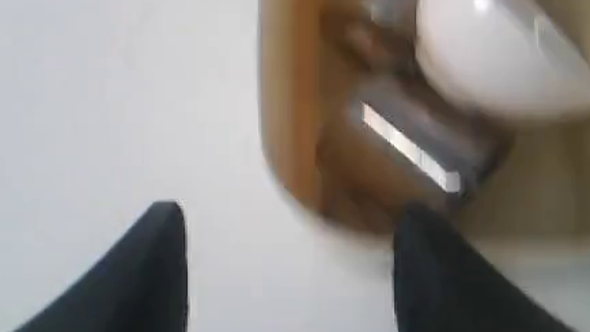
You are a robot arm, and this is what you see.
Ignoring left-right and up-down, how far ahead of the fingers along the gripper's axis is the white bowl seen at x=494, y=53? 193 mm
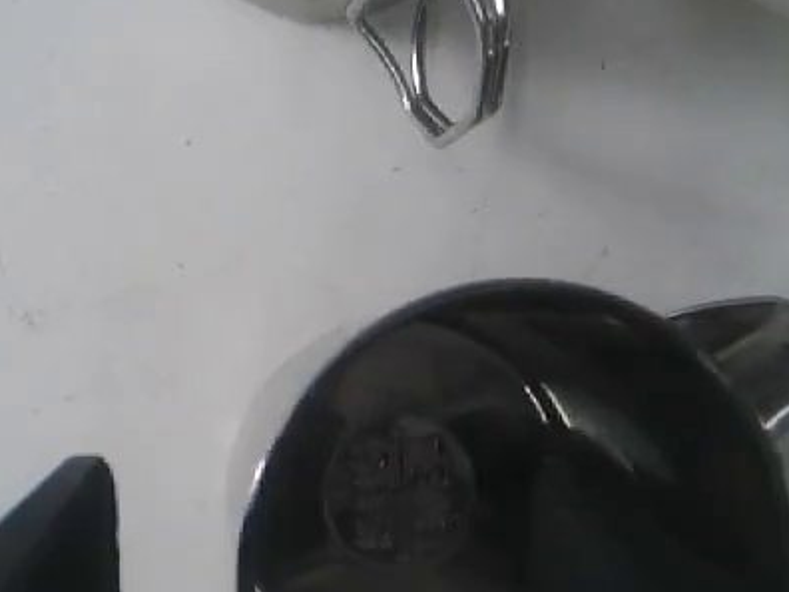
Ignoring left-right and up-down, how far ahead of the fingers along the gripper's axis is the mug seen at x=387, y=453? 71 mm
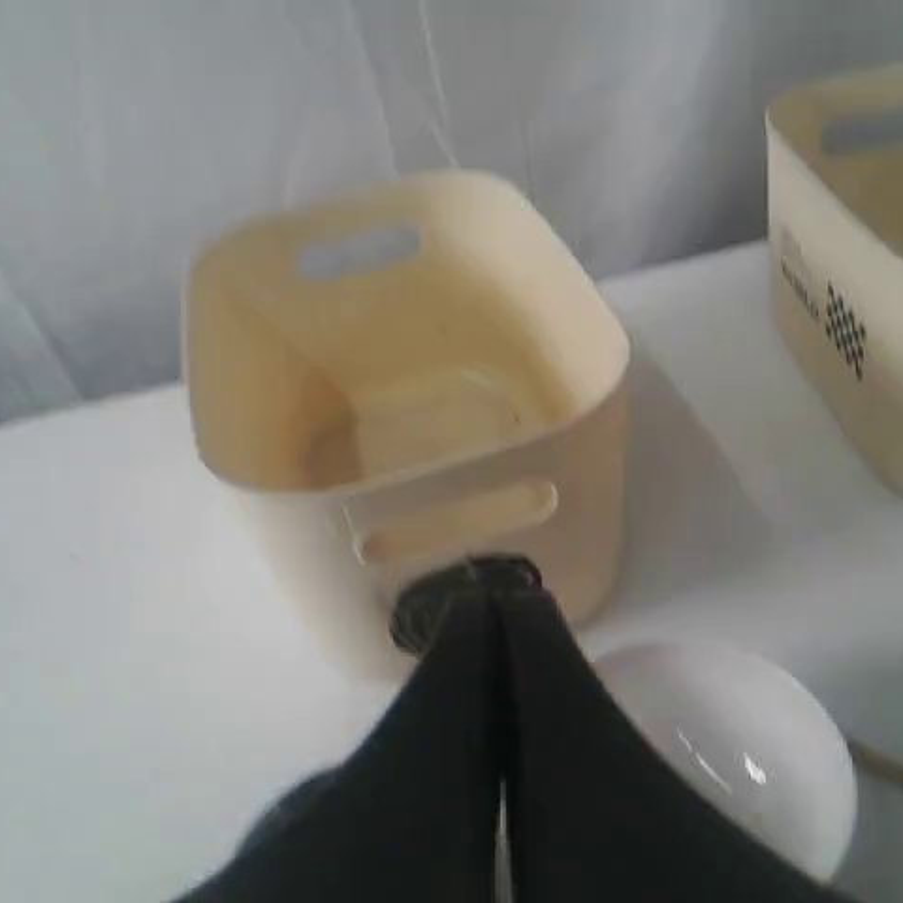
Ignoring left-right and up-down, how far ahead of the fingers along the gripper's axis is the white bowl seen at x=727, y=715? 212 mm
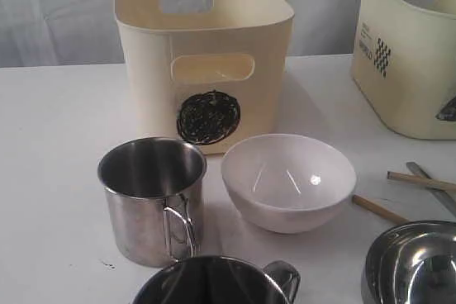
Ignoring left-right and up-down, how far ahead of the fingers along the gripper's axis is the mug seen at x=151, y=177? 233 mm
